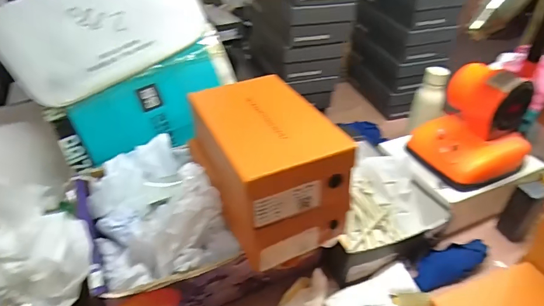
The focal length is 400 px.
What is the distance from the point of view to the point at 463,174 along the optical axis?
0.809 meters

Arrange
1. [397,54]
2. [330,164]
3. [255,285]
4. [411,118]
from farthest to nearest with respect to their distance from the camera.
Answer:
[397,54], [411,118], [255,285], [330,164]

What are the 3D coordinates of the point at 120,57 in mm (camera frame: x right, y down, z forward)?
(-293, -184, 775)

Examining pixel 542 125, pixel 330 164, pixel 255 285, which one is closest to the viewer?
pixel 330 164

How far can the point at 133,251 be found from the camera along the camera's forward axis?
2.167 ft

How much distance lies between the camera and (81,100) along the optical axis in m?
0.755

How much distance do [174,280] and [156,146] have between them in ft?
0.944

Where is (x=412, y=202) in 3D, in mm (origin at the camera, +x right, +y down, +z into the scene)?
(305, 107, 867)

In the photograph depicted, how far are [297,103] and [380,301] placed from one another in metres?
0.378

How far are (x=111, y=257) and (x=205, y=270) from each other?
0.579ft

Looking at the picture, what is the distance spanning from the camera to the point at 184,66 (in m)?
0.826

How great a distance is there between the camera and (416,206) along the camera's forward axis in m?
0.863

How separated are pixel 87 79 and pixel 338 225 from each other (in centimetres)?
53.3

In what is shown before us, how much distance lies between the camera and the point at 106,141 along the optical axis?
0.802m

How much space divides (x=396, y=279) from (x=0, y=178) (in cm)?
78.2

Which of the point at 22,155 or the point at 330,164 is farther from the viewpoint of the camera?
the point at 22,155

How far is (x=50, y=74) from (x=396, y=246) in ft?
2.360

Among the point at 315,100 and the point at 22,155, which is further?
the point at 315,100

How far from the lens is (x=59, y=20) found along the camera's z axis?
72.5cm

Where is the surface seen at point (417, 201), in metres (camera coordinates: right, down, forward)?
(0.312, 0.104, 0.863)

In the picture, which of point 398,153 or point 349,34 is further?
point 349,34

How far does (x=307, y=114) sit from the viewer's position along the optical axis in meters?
0.636

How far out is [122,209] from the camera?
71.8cm
